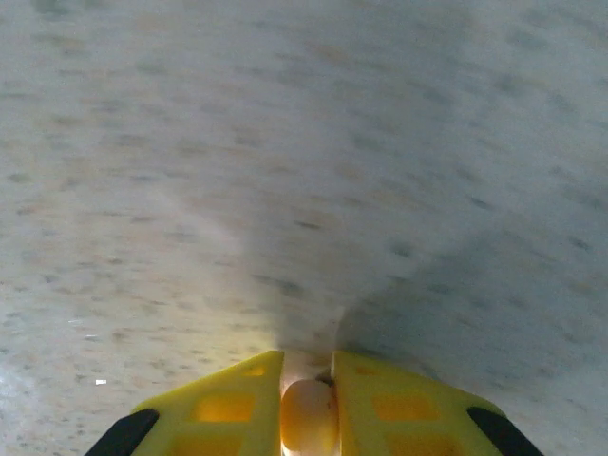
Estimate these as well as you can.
* **sensor-to-cream earbud near (308, 420) distance:** 3.3 inches
* **true distance the spot at (531, 191) to the cream earbud near (308, 420):** 2.7 inches
* **nearer the camera, the spot at (507, 74) or the spot at (110, 216):** the spot at (507, 74)
* **the spot at (375, 31) depth from viewpoint:** 2.4 inches
* **Euclidean the spot at (507, 74)–the spot at (77, 85):** 3.2 inches
* **the spot at (375, 31)–the spot at (110, 216) distance:** 2.7 inches
* **distance from camera to the spot at (401, 180):** 2.8 inches
